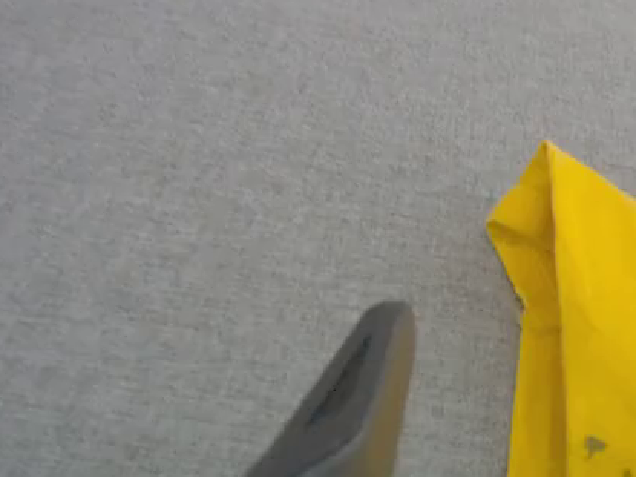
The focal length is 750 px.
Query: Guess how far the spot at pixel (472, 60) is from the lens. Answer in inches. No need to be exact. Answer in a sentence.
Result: The distance between the lens and the spot at pixel (472, 60) is 10 in.
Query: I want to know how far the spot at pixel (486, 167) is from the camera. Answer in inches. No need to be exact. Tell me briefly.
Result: The depth at the spot at pixel (486, 167) is 9 in.
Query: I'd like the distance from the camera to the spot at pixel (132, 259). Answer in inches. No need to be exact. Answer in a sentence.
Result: As far as I can tell, the spot at pixel (132, 259) is 8 in from the camera.
